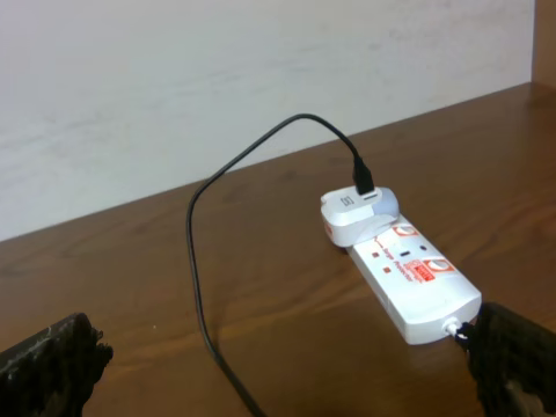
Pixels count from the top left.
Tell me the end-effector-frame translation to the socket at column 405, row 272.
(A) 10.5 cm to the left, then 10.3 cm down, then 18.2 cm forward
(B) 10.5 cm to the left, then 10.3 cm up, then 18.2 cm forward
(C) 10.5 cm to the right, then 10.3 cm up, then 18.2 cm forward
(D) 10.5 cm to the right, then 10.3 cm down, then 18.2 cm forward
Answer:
D
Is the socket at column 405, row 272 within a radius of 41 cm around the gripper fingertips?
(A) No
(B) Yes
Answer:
B
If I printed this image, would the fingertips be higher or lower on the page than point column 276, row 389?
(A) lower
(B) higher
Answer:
B
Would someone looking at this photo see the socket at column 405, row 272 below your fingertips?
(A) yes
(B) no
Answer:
B
